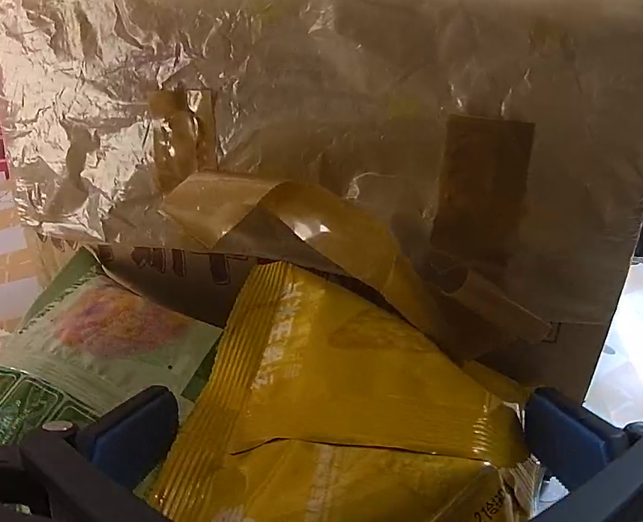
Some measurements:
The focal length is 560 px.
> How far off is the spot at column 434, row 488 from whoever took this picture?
roughly 10.5cm
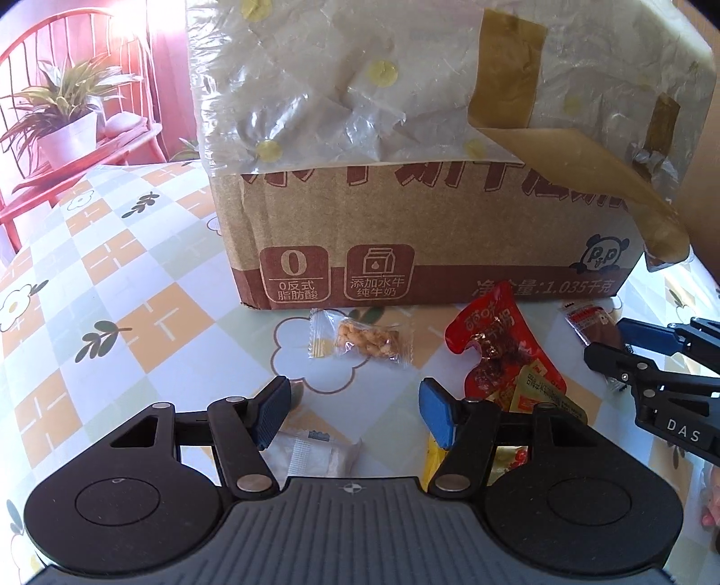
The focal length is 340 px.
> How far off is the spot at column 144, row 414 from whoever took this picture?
roughly 8.2cm
